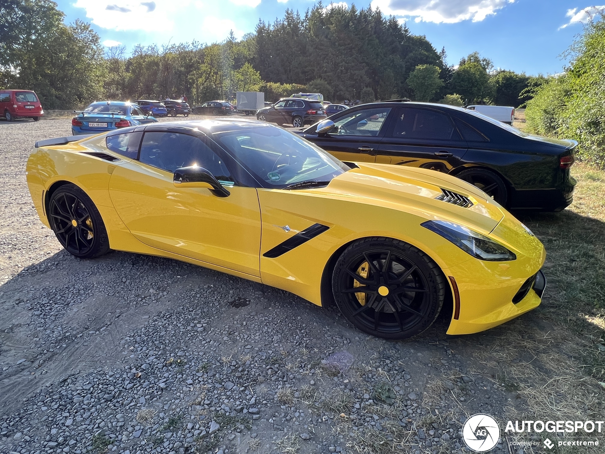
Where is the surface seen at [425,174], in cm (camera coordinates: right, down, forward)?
(113, -48, 326)

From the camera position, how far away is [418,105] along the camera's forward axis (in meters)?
4.69

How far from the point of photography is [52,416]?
1.85 m

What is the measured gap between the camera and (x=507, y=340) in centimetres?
239

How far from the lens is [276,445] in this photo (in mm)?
1694

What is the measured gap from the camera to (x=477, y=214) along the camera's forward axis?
8.00 feet

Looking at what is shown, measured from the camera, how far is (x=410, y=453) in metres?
1.66

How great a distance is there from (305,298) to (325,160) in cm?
134

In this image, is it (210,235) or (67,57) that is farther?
(67,57)

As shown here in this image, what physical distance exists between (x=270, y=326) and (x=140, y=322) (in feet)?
3.20

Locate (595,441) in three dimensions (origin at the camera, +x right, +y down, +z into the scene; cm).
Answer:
(141, 103, 170)

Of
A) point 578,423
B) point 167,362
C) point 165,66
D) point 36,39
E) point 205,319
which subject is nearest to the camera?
point 578,423

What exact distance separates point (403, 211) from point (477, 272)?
55 cm

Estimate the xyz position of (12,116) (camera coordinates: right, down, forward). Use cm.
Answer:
(-1622, -617, 1978)

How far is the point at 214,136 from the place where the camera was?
291 cm

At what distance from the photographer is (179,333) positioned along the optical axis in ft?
8.23

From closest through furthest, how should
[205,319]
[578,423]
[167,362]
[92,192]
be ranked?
[578,423] → [167,362] → [205,319] → [92,192]

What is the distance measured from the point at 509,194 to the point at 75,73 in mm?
39128

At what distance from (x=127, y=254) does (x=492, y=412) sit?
3483 millimetres

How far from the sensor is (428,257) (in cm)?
215

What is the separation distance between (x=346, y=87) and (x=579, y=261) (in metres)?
63.7

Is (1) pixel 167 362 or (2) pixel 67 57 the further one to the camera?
(2) pixel 67 57

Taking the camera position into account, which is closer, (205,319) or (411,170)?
(205,319)
